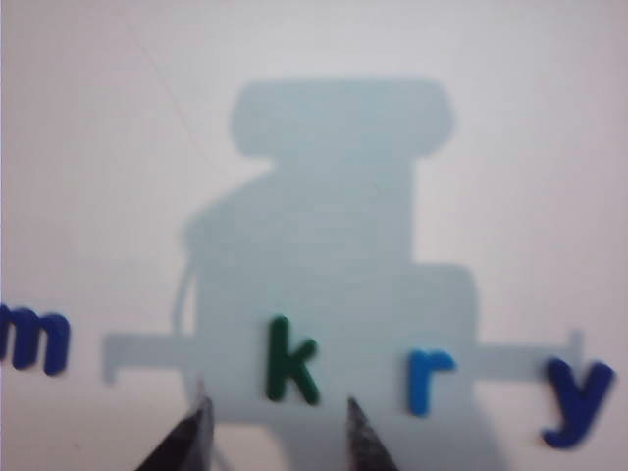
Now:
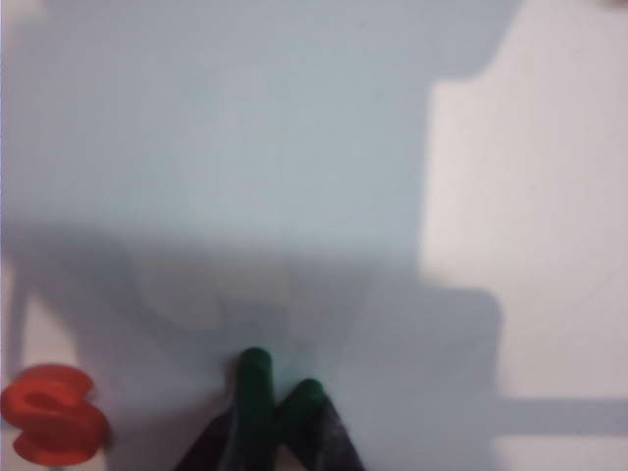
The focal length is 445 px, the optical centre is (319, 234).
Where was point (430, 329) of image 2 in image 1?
out of view
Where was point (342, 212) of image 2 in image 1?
out of view
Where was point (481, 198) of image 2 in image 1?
out of view
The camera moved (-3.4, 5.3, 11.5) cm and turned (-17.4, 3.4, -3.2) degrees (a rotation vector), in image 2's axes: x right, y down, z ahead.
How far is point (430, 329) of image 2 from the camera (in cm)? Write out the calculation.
In image 1: out of view, so can't triangulate
Depth ≈ 9.3 cm
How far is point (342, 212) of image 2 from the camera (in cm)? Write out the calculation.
In image 1: out of view, so can't triangulate
Depth ≈ 8.6 cm
